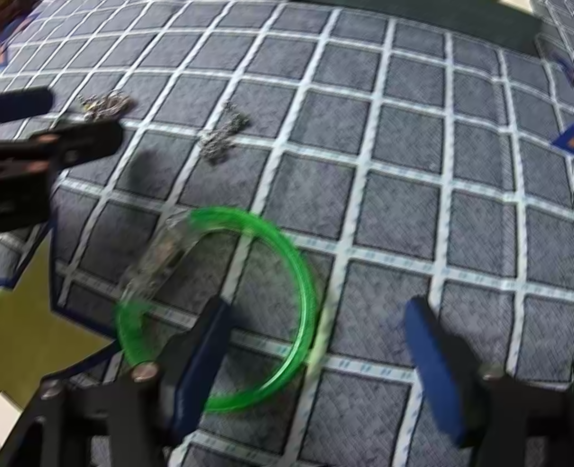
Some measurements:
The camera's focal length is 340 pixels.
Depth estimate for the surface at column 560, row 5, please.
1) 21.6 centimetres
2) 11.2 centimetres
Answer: 1
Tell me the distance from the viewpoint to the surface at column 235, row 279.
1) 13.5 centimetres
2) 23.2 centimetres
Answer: 1
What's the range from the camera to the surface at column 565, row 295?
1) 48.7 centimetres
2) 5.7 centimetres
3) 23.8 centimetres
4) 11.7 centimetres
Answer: 4
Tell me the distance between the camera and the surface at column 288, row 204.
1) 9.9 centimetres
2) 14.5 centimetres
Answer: 2
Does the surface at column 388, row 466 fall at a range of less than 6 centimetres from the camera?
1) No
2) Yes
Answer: 1
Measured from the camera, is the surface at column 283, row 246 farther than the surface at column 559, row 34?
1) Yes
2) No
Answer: 2
